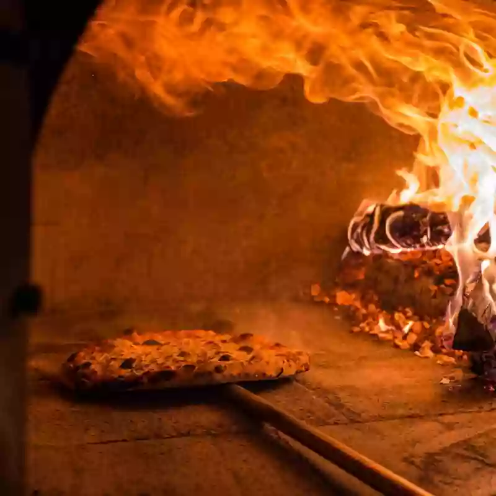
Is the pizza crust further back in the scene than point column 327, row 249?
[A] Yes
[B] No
B

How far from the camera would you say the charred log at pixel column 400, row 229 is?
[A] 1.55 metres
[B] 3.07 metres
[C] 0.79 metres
A

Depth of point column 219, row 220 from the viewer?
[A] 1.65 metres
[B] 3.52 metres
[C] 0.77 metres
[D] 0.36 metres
A

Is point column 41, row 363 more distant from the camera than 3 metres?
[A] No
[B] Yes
A

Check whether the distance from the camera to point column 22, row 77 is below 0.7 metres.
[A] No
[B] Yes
A

